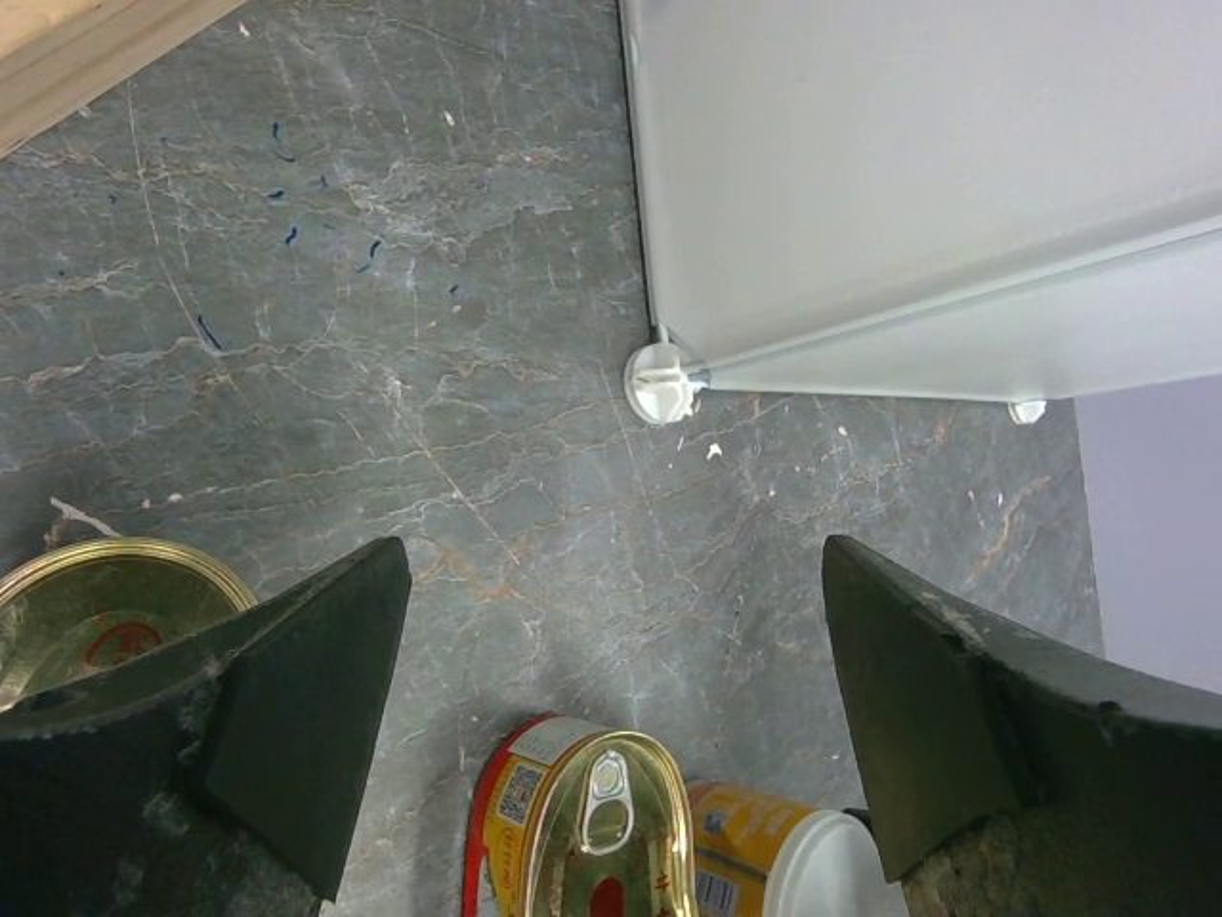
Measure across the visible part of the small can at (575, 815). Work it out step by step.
Actual size ≈ 7.5 cm
Edge pixels: (472, 815), (690, 815)
Apparent size = 690 - 472 = 218 px
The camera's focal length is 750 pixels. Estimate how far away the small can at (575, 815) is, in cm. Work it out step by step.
Distance = focal length × actual size / apparent size = 750 × 7.5 / 218 = 25.8 cm
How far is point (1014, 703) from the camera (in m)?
0.072
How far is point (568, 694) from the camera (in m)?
0.290
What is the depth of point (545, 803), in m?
0.229
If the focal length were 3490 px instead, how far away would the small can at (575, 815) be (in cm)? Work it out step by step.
Distance = focal length × actual size / apparent size = 3490 × 7.5 / 218 = 120.1 cm
